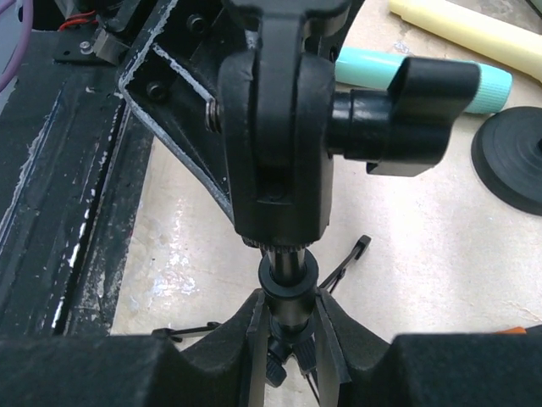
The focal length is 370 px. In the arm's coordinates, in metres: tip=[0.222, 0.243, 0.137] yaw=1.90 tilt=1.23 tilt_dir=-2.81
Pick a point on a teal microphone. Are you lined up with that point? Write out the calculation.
Teal microphone: pixel (366, 68)
Where the gripper would land, going straight down: (291, 298)
Error right in the picture ≈ 0.071 m
Error up in the picture ≈ 0.242 m
Picture right, in the arm's axes = (cos(yaw), sin(yaw)) = (cos(1.90), sin(1.90)) = (-0.323, 0.946)
Picture up, in the arm's axes = (-sin(yaw), cos(yaw)) = (-0.946, -0.323)
Move = error right * picture right + error up * picture up = 0.071 * (-0.323, 0.946) + 0.242 * (-0.946, -0.323) = (-0.252, -0.011) m
Target = tip + move = (0.222, 0.243) + (-0.252, -0.011) = (-0.030, 0.232) m
Distance to move = sqrt((-0.252)^2 + (-0.011)^2) = 0.252 m
Lined up (within 0.02 m)? 0.252 >= 0.02, so no
